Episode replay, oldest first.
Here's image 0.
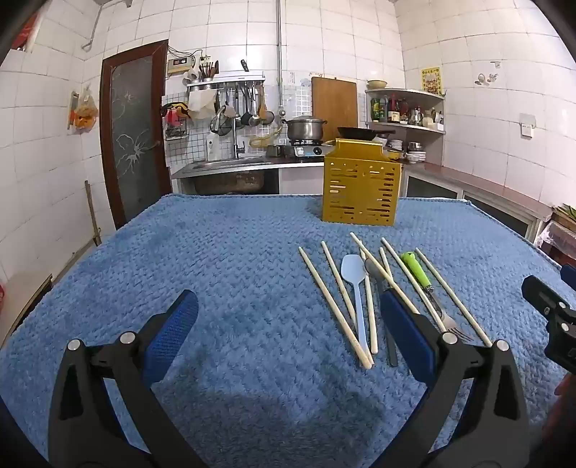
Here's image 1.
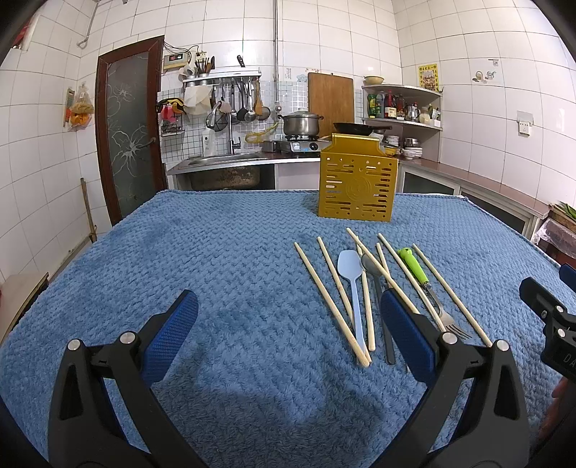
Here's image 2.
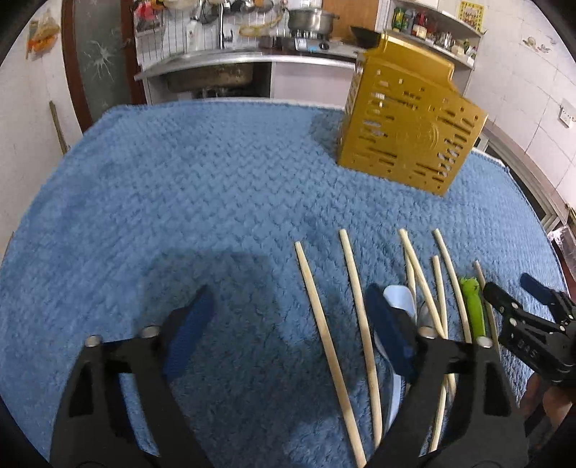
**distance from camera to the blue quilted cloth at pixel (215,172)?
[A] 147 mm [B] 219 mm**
B

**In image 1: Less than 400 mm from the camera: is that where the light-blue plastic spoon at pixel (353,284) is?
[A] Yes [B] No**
A

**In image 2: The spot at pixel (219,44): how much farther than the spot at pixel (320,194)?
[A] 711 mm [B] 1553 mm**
A

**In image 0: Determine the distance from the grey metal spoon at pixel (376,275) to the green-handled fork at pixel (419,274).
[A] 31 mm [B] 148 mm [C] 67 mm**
C

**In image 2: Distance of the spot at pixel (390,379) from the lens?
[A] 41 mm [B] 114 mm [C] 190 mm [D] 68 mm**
B

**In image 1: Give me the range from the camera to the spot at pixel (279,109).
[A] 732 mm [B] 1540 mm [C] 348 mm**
B

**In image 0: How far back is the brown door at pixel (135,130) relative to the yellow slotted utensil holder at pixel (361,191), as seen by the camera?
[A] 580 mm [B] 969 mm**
B

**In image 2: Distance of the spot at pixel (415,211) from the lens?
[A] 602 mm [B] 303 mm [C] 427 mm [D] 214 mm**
D

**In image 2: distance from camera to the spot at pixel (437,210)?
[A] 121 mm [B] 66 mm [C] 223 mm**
C

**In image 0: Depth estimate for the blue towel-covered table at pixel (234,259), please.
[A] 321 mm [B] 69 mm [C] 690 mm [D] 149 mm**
A

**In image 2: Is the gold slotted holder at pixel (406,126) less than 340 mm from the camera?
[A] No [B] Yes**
B

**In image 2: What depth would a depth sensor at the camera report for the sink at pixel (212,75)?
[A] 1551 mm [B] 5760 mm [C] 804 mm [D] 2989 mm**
C

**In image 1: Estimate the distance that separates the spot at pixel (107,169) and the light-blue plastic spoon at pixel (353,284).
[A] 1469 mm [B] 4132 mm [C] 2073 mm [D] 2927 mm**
C

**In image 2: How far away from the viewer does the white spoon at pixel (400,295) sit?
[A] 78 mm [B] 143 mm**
B

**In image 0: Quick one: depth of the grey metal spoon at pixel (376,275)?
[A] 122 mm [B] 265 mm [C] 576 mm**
B

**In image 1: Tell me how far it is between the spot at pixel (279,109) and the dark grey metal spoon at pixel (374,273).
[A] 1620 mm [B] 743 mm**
A

